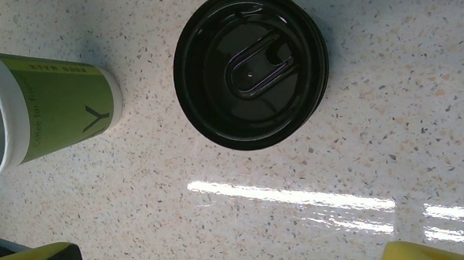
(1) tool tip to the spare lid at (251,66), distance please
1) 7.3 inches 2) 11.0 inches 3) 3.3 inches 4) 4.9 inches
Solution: 4
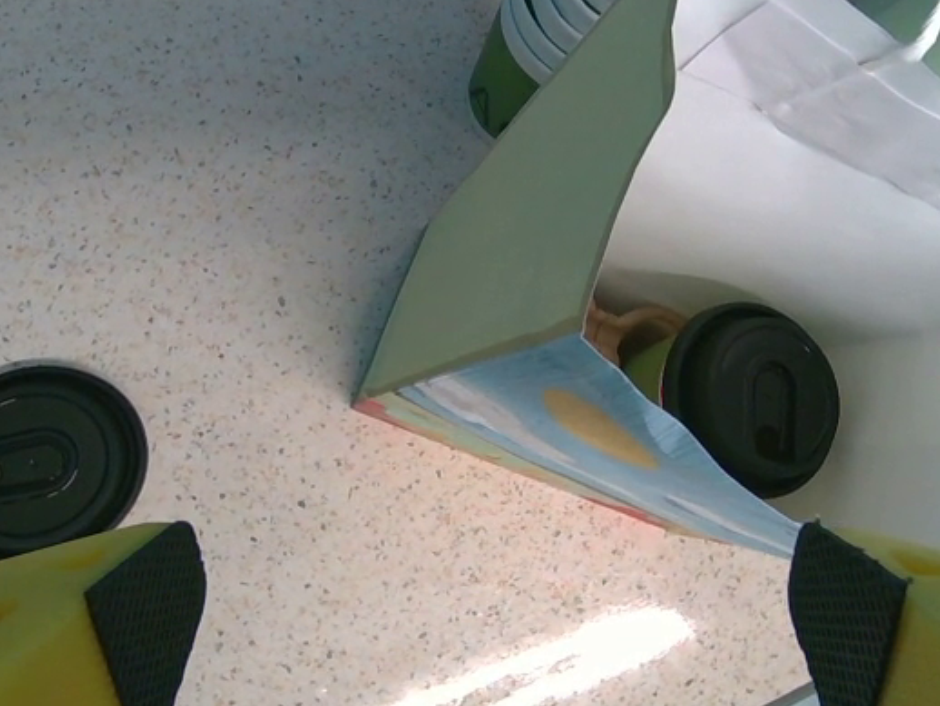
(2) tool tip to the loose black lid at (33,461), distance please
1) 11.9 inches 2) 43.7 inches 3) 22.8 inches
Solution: 1
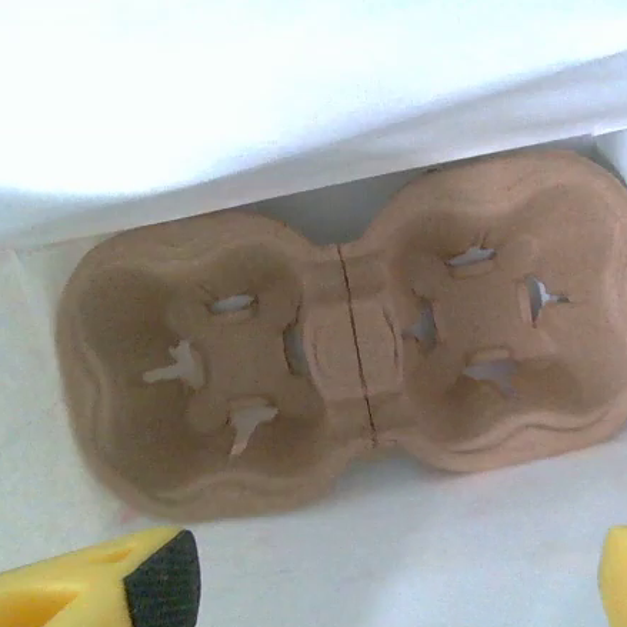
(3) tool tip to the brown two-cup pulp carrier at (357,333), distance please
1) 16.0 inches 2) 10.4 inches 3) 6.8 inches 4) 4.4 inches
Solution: 4
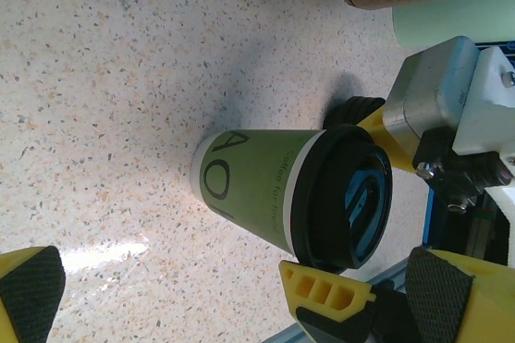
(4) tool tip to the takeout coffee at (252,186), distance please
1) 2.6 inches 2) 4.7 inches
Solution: 2
